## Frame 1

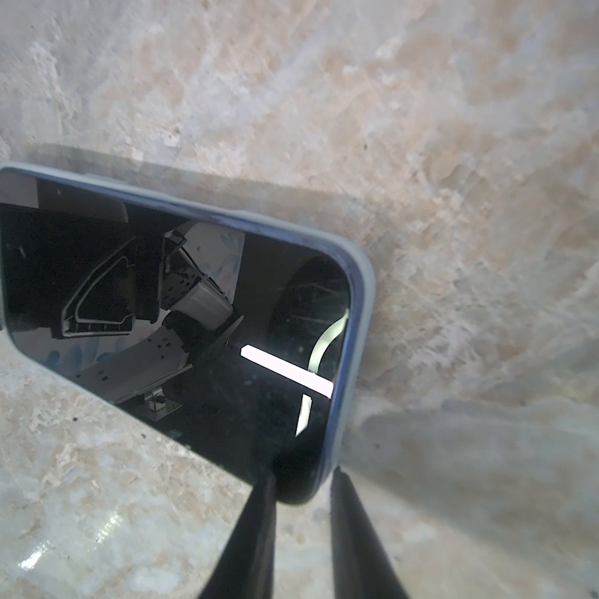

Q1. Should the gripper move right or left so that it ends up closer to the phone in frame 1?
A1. Left

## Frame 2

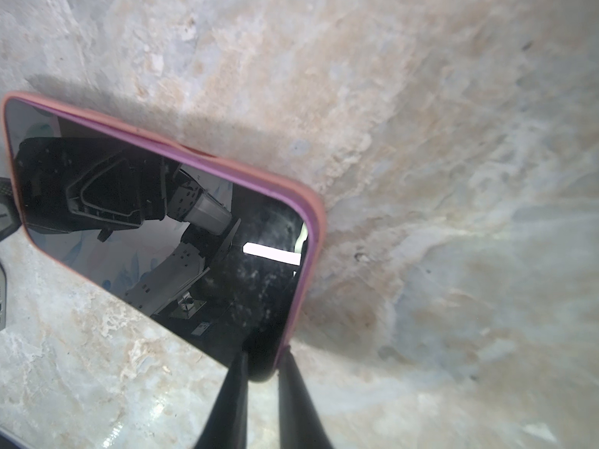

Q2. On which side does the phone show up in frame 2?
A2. Left

